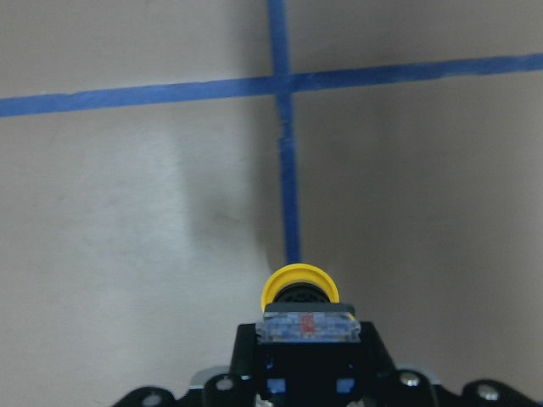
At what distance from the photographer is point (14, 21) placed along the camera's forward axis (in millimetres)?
211

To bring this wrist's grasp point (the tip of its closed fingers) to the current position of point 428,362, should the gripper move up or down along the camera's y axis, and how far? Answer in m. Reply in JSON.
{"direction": "down", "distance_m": 0.050}

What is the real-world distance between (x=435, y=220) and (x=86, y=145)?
217 millimetres

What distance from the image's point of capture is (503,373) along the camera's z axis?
275 mm

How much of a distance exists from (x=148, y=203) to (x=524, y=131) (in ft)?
0.777

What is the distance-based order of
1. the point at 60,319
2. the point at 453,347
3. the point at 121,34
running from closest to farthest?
1. the point at 121,34
2. the point at 60,319
3. the point at 453,347

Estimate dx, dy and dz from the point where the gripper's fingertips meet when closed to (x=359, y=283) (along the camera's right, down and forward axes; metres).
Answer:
(0.042, -0.007, 0.093)

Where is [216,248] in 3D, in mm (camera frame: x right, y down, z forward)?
(-35, 27, 240)

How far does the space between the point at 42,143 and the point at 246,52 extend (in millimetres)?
126

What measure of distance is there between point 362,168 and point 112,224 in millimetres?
154

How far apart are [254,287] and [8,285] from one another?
14.5cm

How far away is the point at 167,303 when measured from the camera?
0.243 m

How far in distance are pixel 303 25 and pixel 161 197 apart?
12.9 cm

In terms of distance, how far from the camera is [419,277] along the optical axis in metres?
0.257

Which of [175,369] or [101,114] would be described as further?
[175,369]

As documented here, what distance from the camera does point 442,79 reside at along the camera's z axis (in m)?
0.238

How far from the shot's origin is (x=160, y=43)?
0.721ft

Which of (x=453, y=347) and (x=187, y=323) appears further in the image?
(x=453, y=347)

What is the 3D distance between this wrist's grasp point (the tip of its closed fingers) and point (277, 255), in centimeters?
8.9

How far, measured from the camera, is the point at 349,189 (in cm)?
24.3

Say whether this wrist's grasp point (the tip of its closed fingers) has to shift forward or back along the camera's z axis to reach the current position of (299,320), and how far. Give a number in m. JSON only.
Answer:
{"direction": "back", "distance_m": 0.020}

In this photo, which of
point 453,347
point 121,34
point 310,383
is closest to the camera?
point 310,383

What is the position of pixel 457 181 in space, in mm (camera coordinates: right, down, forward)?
(116, -15, 249)

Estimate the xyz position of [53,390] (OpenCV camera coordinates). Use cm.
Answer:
(-13.7, 11.6, 24.4)

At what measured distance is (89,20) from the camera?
0.704ft

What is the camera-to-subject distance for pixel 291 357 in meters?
0.127

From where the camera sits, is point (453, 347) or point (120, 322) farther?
point (453, 347)
